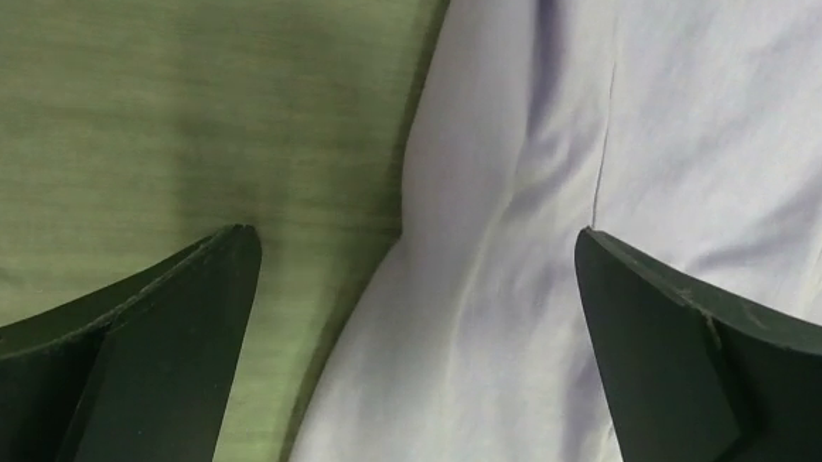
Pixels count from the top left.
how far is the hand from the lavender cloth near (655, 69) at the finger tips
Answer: 9.9 cm
